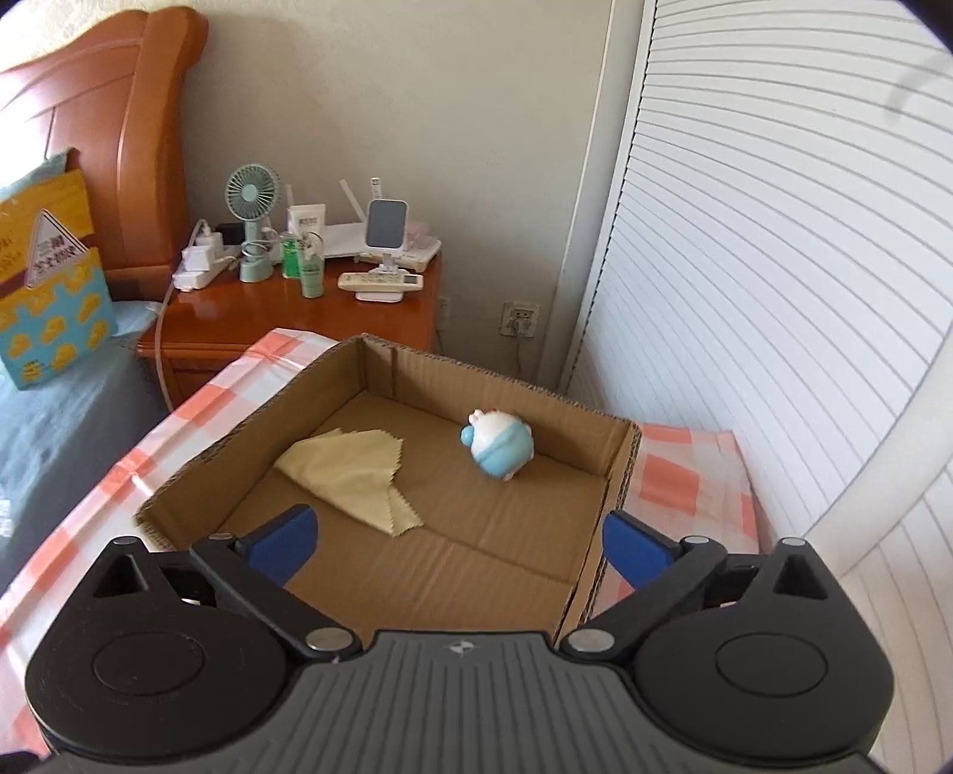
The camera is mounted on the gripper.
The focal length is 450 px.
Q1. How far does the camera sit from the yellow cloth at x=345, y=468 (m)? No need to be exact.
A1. 0.31 meters

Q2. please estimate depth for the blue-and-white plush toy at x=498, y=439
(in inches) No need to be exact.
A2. 13 inches

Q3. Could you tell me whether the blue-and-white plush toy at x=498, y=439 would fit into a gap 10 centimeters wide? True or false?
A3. true

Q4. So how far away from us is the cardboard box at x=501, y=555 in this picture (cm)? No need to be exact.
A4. 29 centimeters

